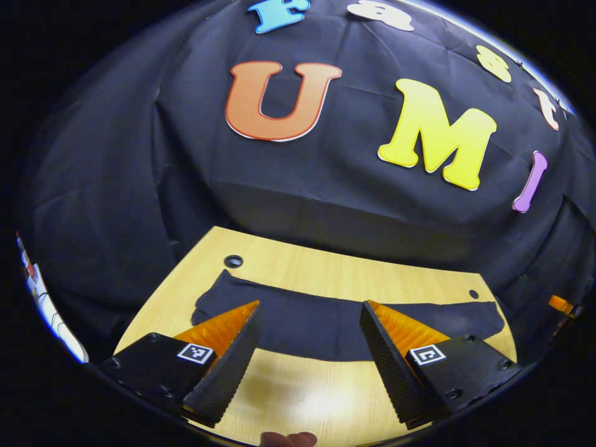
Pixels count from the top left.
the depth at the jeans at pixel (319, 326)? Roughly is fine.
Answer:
39 cm.
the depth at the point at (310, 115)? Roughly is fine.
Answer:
44 cm.
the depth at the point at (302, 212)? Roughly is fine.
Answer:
57 cm.
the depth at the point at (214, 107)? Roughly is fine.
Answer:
46 cm.
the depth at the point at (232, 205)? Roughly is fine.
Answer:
60 cm.
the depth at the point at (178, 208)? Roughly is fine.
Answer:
65 cm.
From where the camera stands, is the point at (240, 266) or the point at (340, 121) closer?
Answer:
The point at (340, 121).
